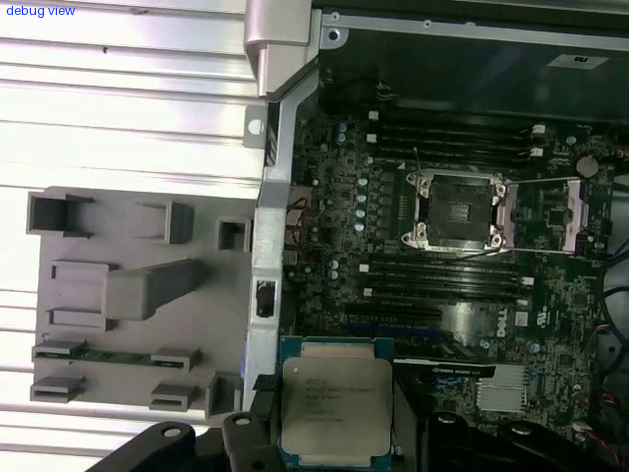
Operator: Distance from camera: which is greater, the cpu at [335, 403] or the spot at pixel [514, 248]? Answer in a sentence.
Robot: The farther one is the spot at pixel [514, 248].
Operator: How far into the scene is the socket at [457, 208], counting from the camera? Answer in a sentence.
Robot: I'd say 359 millimeters.
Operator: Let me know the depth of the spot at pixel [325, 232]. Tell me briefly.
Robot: Depth: 360 millimeters.
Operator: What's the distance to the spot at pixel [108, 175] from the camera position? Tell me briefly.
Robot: Roughly 376 millimeters.
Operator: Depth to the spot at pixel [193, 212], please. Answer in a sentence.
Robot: Its depth is about 373 millimeters.
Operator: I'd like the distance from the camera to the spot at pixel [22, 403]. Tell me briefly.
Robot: Somewhere near 383 millimeters.
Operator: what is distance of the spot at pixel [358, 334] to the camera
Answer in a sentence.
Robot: The spot at pixel [358, 334] sits about 363 millimeters away.
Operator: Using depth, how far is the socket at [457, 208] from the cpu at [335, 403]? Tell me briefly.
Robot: Estimated: 263 millimeters.
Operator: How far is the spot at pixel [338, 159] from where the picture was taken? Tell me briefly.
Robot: Depth: 360 millimeters.
